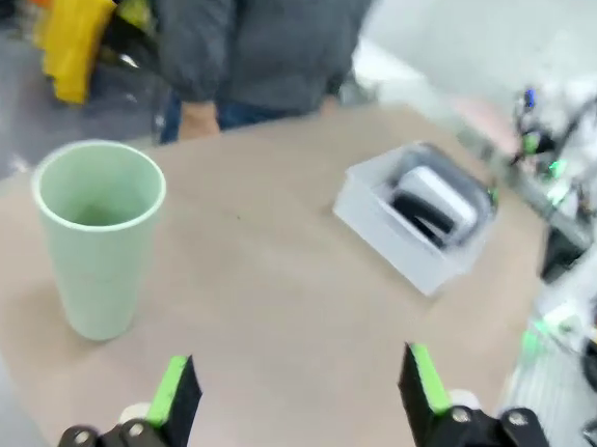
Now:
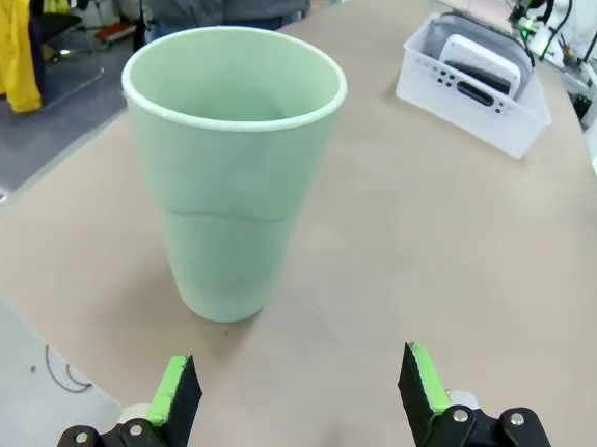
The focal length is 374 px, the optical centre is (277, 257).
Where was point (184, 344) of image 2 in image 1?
[55, 344]
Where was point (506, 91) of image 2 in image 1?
[446, 230]
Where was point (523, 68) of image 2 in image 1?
[479, 213]
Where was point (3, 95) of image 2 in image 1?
[51, 78]
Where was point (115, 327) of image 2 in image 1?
[21, 314]
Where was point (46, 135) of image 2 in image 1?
[76, 130]
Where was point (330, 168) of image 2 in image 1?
[228, 259]
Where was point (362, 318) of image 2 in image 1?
hidden
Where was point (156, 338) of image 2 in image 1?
[41, 332]
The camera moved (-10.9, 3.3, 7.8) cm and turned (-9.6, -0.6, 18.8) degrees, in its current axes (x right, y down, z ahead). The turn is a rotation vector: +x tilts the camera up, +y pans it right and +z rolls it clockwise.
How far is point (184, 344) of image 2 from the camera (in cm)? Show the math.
In image 1: (55, 344)
Lens distortion: too large to triangulate
Depth by eye ~ 22.8 cm
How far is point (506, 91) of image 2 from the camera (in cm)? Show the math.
In image 1: (446, 230)
Lens distortion: too large to triangulate
Depth by eye ~ 45.5 cm
